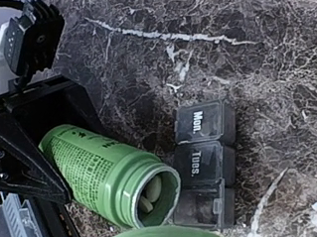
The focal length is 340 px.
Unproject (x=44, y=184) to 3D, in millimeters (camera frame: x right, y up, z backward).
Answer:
(-82, -48, -233)

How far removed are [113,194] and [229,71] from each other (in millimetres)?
127

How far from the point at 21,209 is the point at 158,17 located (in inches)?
12.24

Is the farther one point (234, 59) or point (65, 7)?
point (65, 7)

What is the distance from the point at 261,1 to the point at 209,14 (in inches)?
2.05

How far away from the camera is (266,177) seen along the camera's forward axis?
208 millimetres

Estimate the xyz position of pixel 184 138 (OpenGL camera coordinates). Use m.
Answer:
(0.018, -0.014, -0.235)

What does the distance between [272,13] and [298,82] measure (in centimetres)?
6.1

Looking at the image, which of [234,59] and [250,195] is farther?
[234,59]

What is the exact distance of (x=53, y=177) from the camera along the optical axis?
21.8 centimetres

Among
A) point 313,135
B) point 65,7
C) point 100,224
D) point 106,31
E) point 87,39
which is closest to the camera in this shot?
point 313,135

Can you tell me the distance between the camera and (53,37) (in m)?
0.232

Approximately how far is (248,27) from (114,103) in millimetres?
158

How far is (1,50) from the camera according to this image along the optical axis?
0.764ft

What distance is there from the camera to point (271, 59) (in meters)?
0.226

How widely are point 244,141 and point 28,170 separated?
0.163 metres

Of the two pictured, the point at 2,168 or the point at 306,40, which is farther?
the point at 2,168

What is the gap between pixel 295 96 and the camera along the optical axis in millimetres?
206

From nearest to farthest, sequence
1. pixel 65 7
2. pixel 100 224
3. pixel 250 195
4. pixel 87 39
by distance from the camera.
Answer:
pixel 250 195
pixel 100 224
pixel 87 39
pixel 65 7

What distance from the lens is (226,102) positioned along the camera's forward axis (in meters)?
0.245

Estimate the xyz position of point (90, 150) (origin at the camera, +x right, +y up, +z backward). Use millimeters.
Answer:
(-43, -20, -212)

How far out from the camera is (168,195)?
0.674ft

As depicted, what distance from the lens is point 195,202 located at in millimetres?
216
